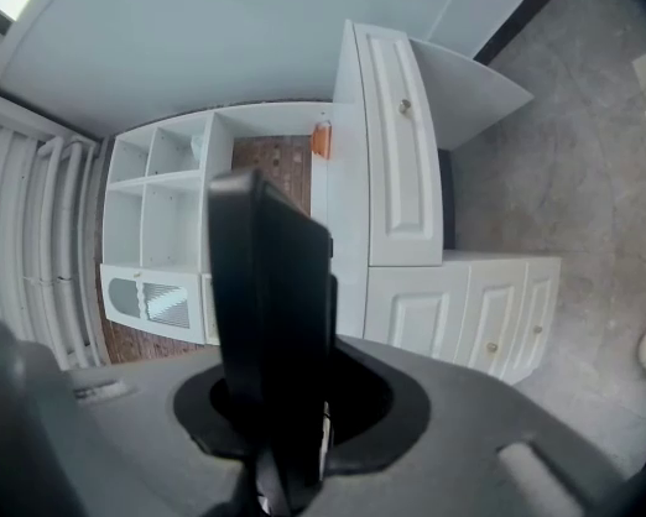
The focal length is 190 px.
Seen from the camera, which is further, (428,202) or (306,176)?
(306,176)

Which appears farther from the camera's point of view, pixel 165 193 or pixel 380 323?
pixel 165 193

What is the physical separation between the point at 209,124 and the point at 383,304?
903 millimetres

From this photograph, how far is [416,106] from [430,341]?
0.475 metres

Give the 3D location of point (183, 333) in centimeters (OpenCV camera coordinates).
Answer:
(-57.8, 33.1, 64.7)

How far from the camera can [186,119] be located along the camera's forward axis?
57.2 cm

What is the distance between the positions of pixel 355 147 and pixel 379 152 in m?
0.051

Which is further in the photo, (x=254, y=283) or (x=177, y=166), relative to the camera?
(x=177, y=166)

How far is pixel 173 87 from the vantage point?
608mm

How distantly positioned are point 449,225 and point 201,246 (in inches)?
48.93

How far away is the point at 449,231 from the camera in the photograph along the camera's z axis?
959mm

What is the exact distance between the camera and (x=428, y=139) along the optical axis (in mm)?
301

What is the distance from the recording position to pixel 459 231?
92.4 cm

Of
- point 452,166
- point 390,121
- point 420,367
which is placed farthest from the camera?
point 452,166

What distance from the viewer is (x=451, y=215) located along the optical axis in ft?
3.111

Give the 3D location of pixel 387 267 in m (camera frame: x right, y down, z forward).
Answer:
(0.112, 0.017, 0.319)

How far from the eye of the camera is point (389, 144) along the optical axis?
0.974ft

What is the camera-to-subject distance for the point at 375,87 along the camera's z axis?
28.4 cm

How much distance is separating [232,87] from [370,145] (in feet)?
3.496

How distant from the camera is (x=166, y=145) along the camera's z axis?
2.146 ft

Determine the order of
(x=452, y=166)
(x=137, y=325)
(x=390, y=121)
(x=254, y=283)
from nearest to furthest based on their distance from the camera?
(x=254, y=283) < (x=390, y=121) < (x=137, y=325) < (x=452, y=166)

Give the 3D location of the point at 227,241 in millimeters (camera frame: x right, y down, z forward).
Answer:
(-24, -4, 42)

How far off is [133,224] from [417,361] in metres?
1.329
